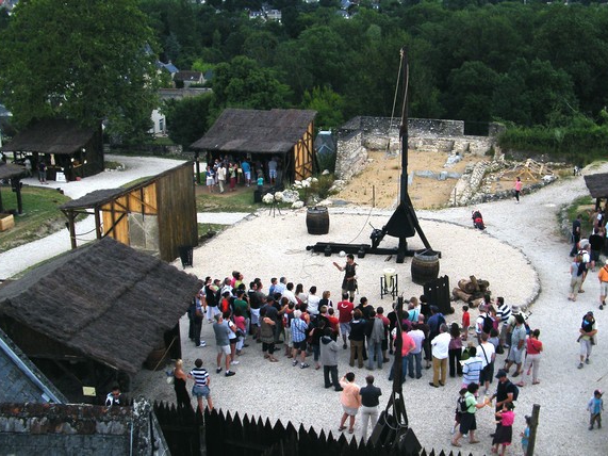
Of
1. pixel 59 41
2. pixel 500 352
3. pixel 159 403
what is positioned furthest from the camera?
pixel 59 41

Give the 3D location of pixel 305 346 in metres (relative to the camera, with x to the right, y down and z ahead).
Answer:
(0.02, 2.34, 15.30)

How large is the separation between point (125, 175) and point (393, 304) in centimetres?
2196

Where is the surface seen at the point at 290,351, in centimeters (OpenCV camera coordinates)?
(-28, 250, 1585)

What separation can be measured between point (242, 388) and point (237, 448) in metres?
2.95

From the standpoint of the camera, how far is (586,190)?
29008mm

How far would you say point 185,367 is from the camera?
15.6 metres

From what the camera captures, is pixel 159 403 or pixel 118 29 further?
pixel 118 29

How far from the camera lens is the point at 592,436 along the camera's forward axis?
12.7 meters

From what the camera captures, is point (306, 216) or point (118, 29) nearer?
point (306, 216)

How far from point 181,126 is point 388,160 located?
1979 cm

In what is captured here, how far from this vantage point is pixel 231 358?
50.9 feet

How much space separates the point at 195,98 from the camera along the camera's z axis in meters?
52.4

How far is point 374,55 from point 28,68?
20735 millimetres

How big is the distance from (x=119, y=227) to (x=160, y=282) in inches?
236

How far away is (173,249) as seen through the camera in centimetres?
2219

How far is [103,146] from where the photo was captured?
41.7 m

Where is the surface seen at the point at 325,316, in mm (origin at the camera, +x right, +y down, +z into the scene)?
(415, 1723, 15054)

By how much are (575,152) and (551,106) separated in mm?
10986

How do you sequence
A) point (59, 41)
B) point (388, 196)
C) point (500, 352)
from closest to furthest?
point (500, 352) < point (388, 196) < point (59, 41)

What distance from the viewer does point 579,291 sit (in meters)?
19.0

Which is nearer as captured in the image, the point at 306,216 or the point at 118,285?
the point at 118,285

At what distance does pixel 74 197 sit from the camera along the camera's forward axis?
105ft
